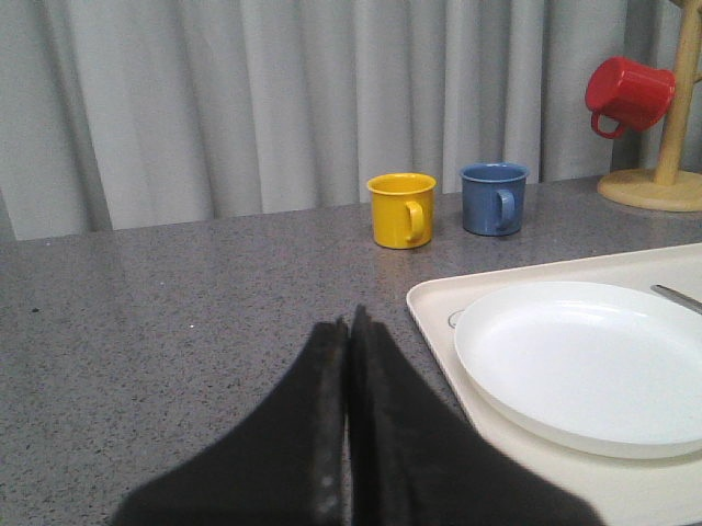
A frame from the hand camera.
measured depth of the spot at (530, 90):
29.5 inches.
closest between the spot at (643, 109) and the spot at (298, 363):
The spot at (298, 363).
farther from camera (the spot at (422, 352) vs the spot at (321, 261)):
The spot at (321, 261).
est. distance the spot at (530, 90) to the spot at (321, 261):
15.6 inches.
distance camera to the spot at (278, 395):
3.4 inches.
